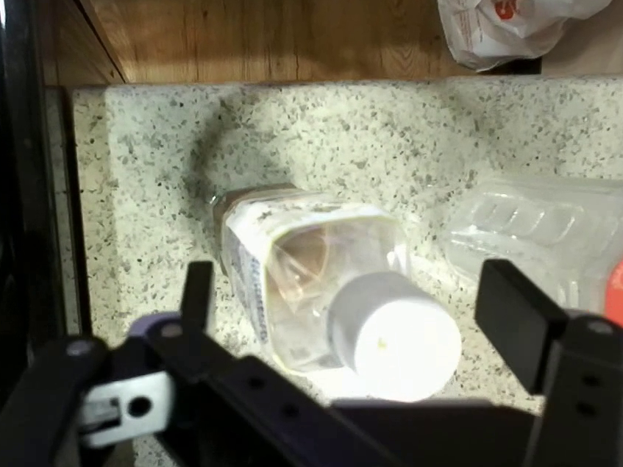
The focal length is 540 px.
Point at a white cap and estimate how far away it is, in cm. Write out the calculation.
Position in the image: (393, 329)
Edges: (350, 281), (438, 390)
Span in pixels = sqrt((438 - 350)**2 + (390 - 281)**2) = 140 px
True span ~ 3.7 cm
Distance = focal length * true span / span in pixels = 540 * 3.7 / 140 = 14.3 cm
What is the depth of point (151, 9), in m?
1.09
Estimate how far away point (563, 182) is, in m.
0.29
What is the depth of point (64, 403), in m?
0.09
